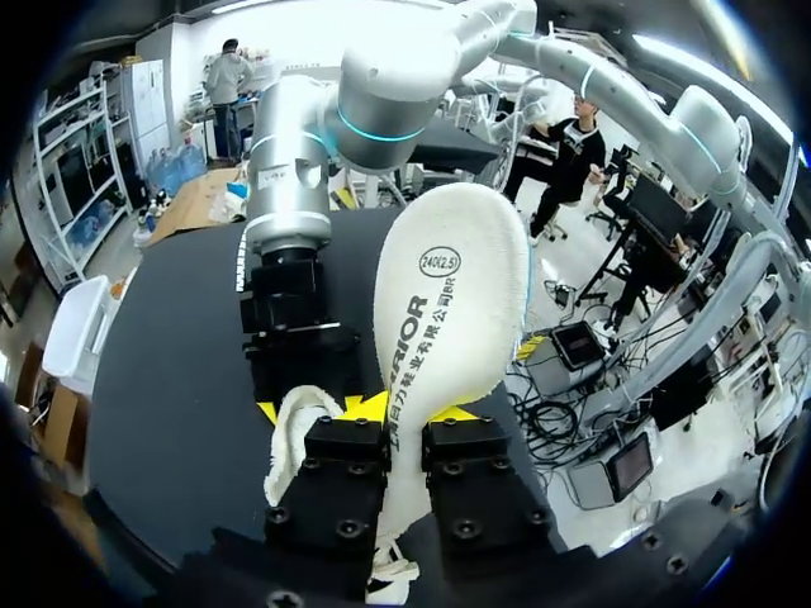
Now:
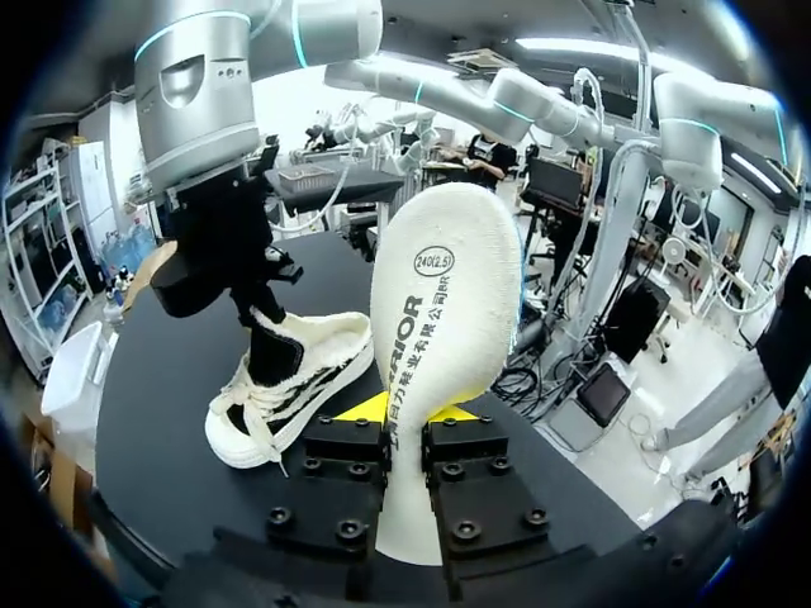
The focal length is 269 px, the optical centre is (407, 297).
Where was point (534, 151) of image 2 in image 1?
[628, 153]
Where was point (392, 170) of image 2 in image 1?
[483, 135]
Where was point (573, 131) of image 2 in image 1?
[730, 192]
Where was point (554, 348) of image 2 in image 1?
[604, 397]
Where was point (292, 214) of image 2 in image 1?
[359, 163]
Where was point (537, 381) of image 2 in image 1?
[576, 425]
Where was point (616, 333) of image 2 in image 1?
[662, 397]
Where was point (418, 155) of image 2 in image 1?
[515, 126]
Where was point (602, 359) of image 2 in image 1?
[642, 424]
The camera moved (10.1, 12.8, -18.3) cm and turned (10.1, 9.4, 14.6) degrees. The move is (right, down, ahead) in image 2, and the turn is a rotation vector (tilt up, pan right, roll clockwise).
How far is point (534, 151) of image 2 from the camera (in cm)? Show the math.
In image 1: (628, 153)
Lens distortion: too large to triangulate
Depth by eye ≈ 315.9 cm
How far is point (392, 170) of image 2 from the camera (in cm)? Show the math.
In image 1: (483, 135)
Lens distortion: too large to triangulate
Depth by eye ≈ 194.9 cm
